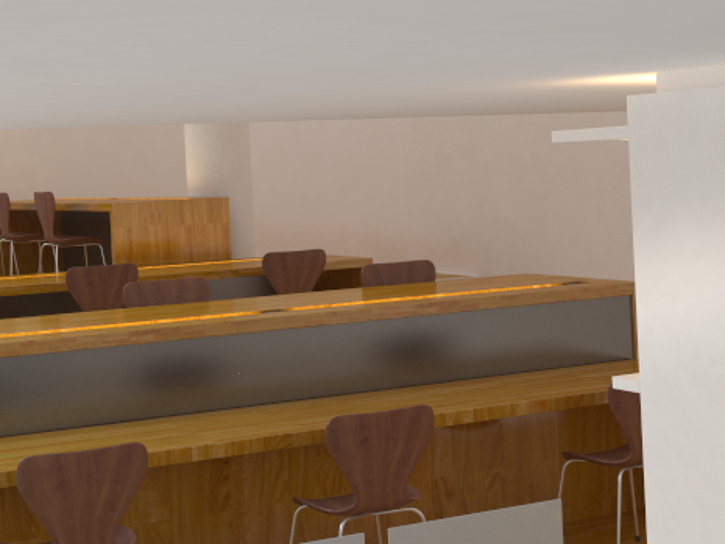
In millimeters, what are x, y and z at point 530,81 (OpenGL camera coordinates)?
(224, 255, -1875)

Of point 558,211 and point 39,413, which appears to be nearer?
point 39,413

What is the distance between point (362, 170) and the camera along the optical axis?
34.3 ft

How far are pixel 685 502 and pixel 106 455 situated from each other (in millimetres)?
2361

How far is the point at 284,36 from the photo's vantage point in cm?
106

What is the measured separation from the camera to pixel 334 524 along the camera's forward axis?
5145 millimetres

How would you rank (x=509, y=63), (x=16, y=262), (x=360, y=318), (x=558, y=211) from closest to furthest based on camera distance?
(x=509, y=63) < (x=360, y=318) < (x=558, y=211) < (x=16, y=262)

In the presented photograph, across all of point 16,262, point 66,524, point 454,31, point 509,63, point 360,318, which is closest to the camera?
point 454,31

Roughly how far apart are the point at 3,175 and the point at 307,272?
4.73m

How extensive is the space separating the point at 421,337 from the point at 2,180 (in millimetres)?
6845

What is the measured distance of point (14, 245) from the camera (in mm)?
10883

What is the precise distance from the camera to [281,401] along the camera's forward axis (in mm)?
5064

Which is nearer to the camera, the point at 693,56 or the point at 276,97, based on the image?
the point at 693,56

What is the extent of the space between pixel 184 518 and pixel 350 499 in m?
0.64

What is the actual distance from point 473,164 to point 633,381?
7.45 metres

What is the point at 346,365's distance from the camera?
205 inches

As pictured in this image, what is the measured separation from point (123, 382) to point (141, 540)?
537mm

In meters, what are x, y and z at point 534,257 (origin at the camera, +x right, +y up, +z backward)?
(1.05, 0.09, -8.78)

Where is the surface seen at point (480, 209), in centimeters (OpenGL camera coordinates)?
(77, 41, -922)

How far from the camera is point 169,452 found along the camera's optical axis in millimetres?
4263

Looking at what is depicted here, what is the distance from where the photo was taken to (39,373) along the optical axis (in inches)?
181

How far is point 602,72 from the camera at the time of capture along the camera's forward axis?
5.73ft

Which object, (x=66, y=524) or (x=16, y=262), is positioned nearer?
(x=66, y=524)
